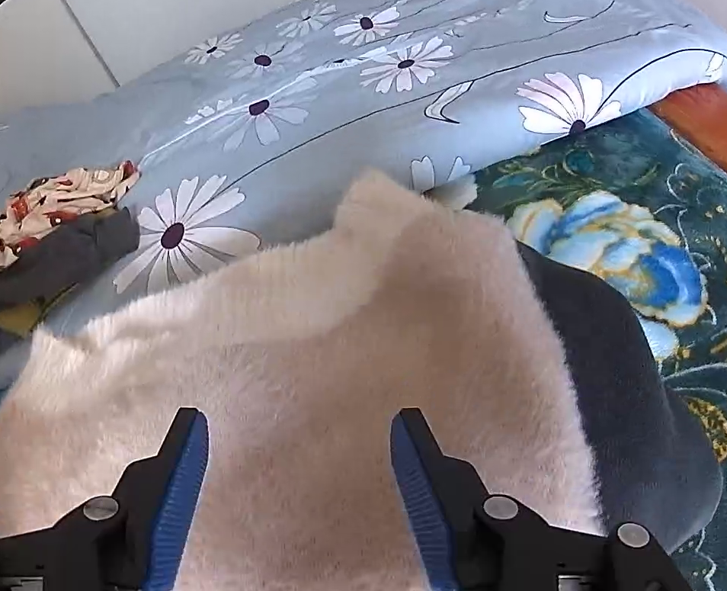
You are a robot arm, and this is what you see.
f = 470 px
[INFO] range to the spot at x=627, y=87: 42.3 cm
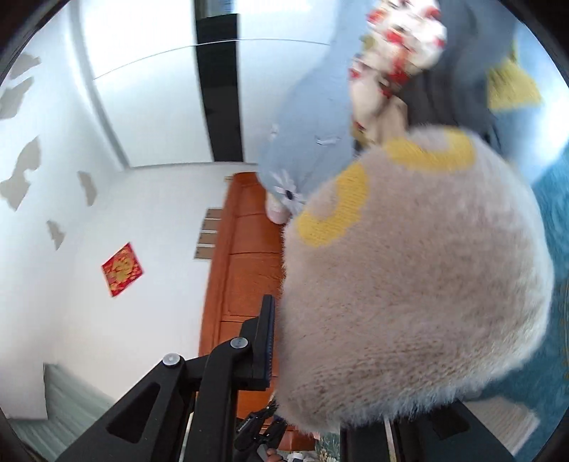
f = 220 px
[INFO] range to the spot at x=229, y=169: 180.4 cm
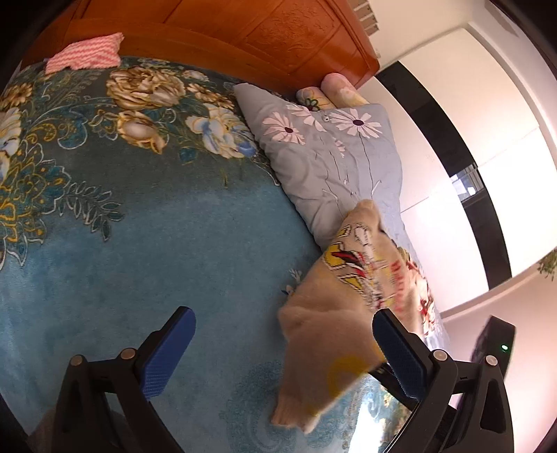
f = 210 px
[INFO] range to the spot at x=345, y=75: 92.5 cm
